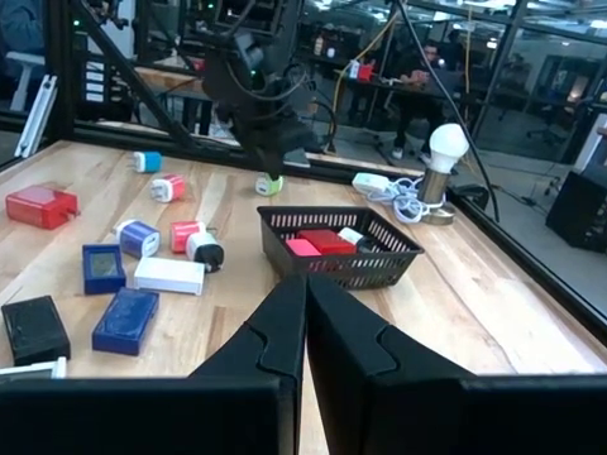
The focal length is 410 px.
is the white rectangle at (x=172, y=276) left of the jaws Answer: yep
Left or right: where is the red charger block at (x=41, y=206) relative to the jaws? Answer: left
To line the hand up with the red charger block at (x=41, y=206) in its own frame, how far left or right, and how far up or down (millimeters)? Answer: left: 261, then down: 76
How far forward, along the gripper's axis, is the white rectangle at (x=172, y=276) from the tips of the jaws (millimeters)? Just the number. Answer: 246
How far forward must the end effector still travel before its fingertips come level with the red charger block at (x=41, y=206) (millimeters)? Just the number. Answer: 322
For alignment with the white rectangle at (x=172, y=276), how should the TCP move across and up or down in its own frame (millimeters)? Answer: left: 106, then down: 120
